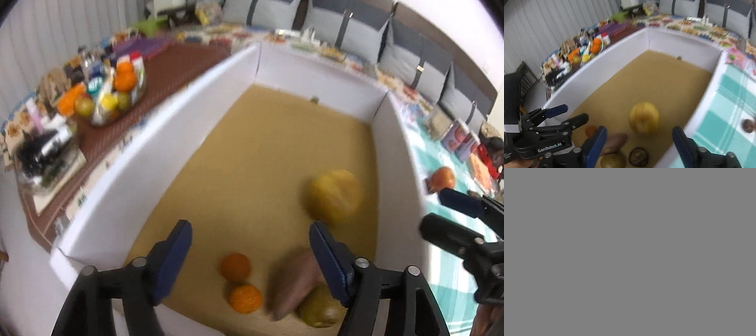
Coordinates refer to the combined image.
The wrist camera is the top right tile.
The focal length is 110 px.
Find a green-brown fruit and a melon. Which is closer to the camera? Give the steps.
Green-brown fruit: pixel (612, 164), depth ≈ 17.5 cm
Melon: pixel (643, 118), depth ≈ 20.4 cm
Compare the depths: 17.5 < 20.4
Closer to the camera: green-brown fruit
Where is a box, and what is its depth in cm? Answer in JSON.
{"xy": [580, 76], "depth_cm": 27.9}
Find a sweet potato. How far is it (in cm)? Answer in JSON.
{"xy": [616, 142], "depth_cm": 21.0}
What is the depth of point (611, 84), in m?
0.346
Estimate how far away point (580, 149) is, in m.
0.071
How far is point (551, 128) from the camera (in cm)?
10.9
